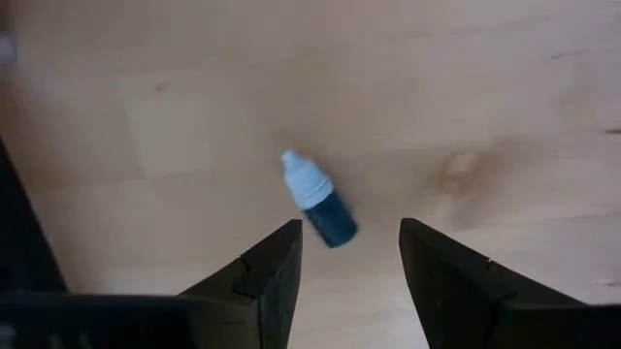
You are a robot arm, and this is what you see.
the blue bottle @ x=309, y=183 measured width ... 18mm.
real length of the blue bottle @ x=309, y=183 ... 50mm.
